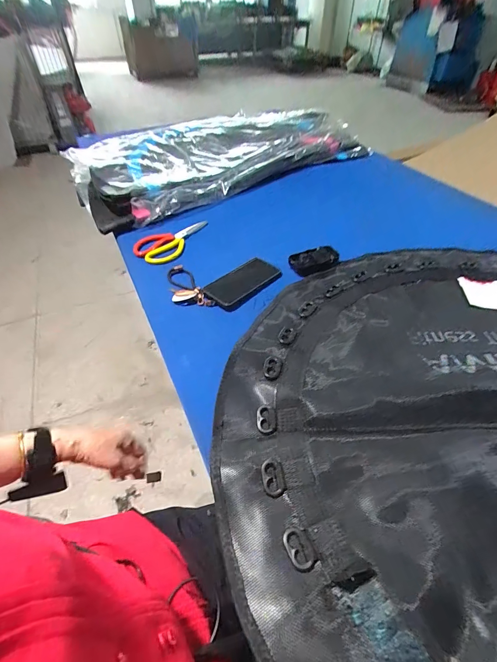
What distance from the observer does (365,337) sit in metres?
0.55

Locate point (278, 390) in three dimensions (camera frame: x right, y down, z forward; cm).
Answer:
(4.5, 8.7, 47.4)

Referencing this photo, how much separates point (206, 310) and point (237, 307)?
60mm

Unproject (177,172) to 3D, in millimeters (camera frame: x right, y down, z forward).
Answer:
(-225, -498, 1011)

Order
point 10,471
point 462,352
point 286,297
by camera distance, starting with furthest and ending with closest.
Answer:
point 286,297
point 462,352
point 10,471

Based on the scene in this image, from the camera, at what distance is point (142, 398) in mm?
1369

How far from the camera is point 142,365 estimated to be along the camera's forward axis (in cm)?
148.9

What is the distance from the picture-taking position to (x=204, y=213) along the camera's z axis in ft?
2.97

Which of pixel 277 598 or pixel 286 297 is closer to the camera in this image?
pixel 277 598

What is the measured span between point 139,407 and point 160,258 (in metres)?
0.81

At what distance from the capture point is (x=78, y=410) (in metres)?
1.33

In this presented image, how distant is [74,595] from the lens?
19.0cm

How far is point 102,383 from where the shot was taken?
4.786 ft

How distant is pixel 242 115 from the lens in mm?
1644

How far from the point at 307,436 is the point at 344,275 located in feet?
1.28

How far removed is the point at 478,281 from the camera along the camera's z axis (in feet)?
2.19

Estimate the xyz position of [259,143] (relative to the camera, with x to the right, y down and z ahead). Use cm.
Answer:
(3.9, -68.6, 117.6)

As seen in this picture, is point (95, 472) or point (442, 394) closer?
point (442, 394)

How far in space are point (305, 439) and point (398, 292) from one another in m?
0.38

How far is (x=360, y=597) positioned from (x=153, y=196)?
88.8 cm

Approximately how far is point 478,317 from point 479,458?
0.28m

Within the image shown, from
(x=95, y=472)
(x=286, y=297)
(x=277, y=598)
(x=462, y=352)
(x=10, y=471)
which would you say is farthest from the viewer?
(x=95, y=472)
